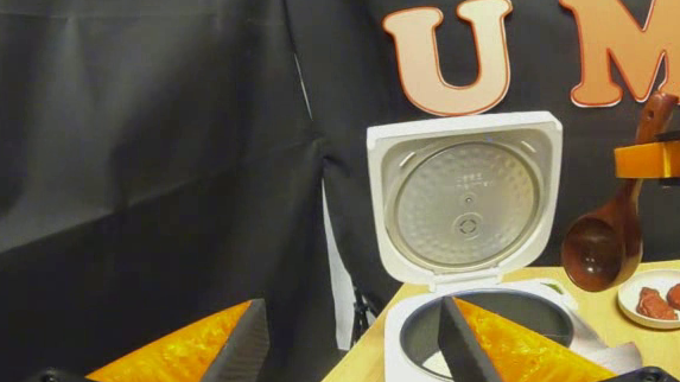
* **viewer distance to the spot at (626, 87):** 0.615 m
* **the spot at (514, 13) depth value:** 0.708 m
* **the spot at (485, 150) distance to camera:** 0.416 m
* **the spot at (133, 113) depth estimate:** 0.614 m
